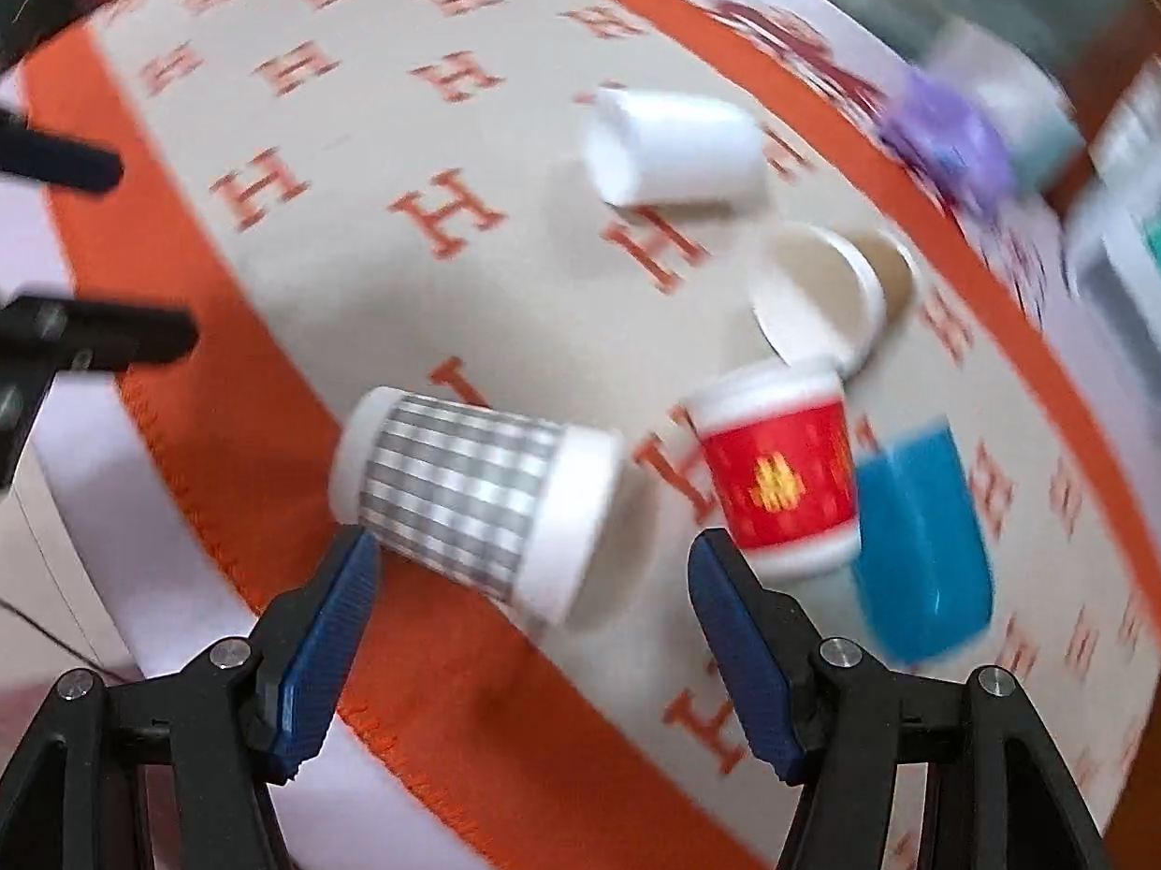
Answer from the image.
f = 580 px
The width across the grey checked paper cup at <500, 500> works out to 6 centimetres.
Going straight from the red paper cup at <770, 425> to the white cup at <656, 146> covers 16 centimetres.
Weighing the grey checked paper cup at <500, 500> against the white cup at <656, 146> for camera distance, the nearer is the grey checked paper cup.
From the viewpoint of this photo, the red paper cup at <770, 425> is 20 centimetres away.
